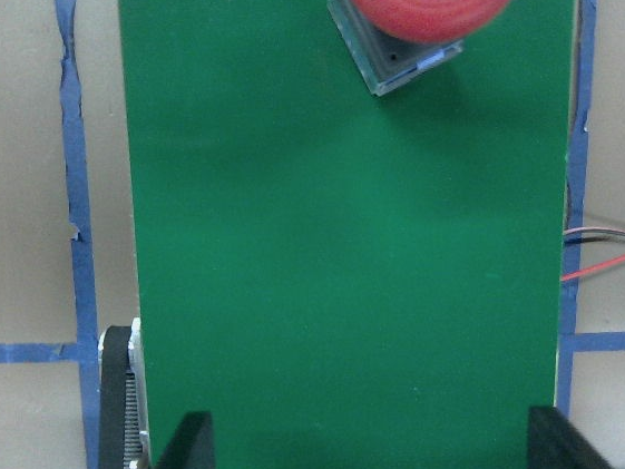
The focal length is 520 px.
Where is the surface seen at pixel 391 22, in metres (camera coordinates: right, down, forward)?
(0.017, -0.045, 0.110)

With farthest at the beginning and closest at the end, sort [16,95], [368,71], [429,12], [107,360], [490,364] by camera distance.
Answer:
[16,95] > [107,360] > [490,364] > [368,71] > [429,12]

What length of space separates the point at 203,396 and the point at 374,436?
6.4cm

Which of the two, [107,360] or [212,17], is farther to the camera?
[107,360]

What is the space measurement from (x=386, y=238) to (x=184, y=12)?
0.328 feet

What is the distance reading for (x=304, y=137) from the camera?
0.175 metres

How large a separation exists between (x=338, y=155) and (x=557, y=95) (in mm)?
78

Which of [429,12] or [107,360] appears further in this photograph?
[107,360]

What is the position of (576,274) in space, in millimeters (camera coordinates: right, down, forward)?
(131, 20, 252)

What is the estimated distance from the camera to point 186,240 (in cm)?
17.8

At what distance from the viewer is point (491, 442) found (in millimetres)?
191

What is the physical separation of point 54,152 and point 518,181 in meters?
0.205

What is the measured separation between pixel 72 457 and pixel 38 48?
201 millimetres

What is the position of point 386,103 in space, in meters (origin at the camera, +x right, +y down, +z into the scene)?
(0.025, -0.045, 0.175)

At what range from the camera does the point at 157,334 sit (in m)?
0.182

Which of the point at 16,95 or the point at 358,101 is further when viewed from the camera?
the point at 16,95

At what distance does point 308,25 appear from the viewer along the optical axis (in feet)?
0.560

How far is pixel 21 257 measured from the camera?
25.4cm

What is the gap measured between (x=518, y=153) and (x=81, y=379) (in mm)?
229

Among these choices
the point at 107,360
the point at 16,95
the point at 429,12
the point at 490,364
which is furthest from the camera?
the point at 16,95

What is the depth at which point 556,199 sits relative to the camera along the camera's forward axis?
178 millimetres

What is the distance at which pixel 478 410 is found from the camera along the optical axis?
7.45 inches

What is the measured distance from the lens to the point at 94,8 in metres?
0.237
